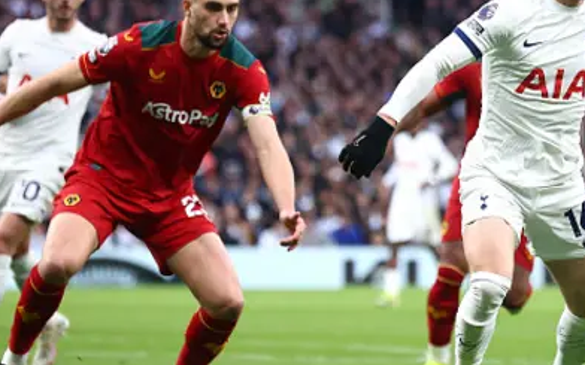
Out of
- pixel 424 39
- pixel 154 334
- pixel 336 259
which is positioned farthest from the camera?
pixel 424 39

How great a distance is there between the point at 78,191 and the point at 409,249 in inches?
820

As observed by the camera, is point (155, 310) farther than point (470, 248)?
Yes

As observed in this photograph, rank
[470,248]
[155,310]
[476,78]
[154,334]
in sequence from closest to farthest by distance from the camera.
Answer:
[470,248] < [476,78] < [154,334] < [155,310]

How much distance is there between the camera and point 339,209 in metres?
29.4

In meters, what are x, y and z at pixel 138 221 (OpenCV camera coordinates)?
(-0.84, 0.21, 8.89)

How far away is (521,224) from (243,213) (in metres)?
21.3

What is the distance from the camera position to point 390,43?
1372 inches

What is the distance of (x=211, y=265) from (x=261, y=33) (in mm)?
25264

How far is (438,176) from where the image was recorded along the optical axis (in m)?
24.6

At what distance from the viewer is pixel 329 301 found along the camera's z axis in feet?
76.1

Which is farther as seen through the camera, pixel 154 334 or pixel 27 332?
pixel 154 334

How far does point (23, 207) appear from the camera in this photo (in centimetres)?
1117

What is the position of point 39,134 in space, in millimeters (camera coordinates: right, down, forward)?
(-1813, -343, 11726)

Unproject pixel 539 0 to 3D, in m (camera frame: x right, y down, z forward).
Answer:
(1.20, -0.88, 7.83)

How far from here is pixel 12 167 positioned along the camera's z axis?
38.4 ft

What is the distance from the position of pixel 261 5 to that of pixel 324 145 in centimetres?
492

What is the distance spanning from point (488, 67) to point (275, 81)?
24614mm

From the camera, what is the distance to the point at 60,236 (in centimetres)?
865

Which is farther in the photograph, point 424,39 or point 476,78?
point 424,39

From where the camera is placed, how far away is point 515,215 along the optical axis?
780cm

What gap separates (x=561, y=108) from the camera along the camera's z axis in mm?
7869

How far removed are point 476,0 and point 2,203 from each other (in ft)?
86.0
